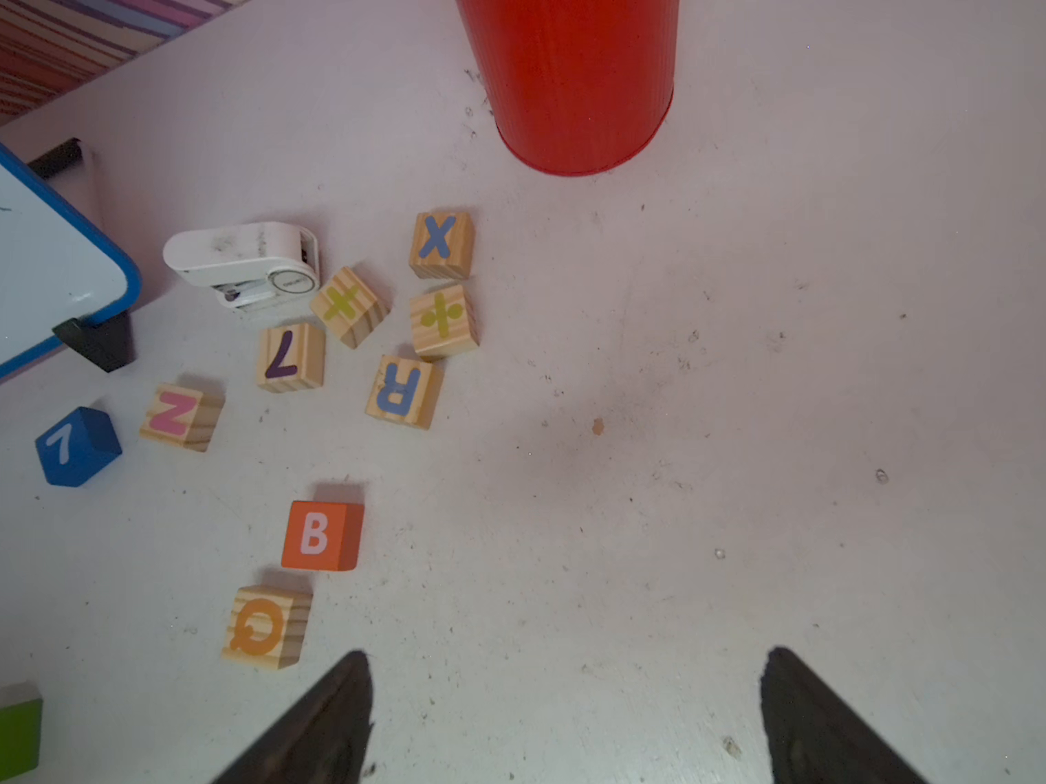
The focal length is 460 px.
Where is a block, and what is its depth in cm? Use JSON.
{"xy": [78, 445], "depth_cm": 25.3}
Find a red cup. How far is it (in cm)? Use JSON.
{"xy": [578, 61], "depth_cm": 20.0}
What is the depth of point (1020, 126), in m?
0.236
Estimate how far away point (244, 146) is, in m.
0.309
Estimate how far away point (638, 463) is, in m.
0.223
